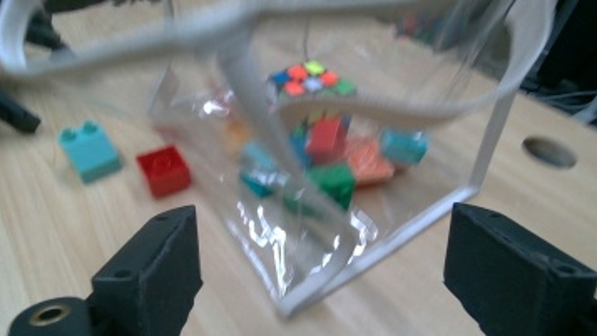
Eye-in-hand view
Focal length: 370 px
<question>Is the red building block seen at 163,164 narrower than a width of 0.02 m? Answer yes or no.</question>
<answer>no</answer>
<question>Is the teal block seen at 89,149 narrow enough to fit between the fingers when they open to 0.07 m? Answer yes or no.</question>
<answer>yes</answer>
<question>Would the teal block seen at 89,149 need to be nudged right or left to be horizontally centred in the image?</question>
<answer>right</answer>
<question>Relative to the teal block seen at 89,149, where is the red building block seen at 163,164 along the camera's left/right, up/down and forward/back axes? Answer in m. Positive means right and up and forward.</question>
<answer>[0.056, -0.012, 0.001]</answer>
